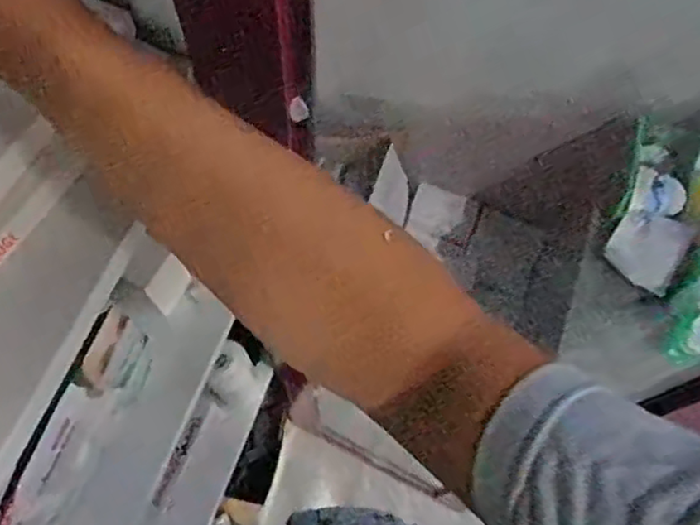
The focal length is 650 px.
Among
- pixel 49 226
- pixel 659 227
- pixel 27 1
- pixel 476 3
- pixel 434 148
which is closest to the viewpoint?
pixel 27 1

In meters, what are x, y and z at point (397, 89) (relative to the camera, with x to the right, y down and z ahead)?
(0.102, -0.381, 1.417)

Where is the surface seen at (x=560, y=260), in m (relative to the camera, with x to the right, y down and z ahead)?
(0.361, -0.006, 1.164)

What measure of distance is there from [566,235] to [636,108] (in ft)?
1.21

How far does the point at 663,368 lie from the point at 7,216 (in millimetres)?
1015

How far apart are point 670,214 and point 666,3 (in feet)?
1.06

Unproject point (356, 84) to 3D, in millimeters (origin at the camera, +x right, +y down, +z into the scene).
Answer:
(13, -411, 1479)

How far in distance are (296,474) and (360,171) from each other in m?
0.71

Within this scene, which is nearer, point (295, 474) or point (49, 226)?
point (49, 226)

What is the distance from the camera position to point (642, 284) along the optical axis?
1.05m

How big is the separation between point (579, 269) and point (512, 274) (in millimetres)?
198

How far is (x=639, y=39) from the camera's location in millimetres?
1138

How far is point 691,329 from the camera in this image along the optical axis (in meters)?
1.03

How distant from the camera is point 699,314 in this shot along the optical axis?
1.02 meters

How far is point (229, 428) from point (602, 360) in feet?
2.15

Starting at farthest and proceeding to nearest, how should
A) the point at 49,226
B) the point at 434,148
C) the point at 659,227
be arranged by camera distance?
1. the point at 434,148
2. the point at 659,227
3. the point at 49,226

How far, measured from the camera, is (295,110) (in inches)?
13.83

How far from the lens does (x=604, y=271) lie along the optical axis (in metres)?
1.08

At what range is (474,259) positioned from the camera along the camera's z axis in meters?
1.43

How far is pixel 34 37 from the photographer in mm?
272

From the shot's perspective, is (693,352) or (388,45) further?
(388,45)

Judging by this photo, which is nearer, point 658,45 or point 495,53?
point 658,45

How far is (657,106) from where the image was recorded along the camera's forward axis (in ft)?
4.10
